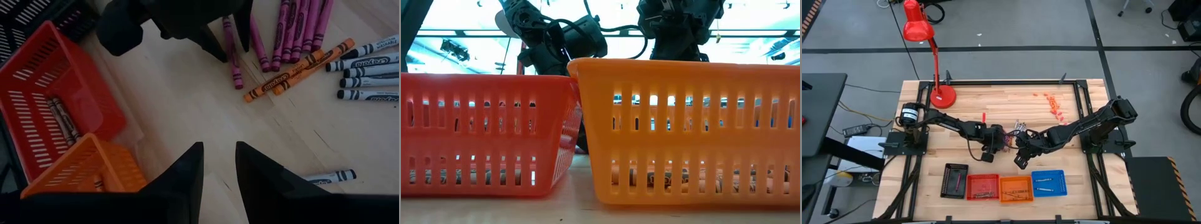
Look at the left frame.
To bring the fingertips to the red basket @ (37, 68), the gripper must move 22.5 centimetres to the left, 1.7 centimetres up and 17.2 centimetres forward.
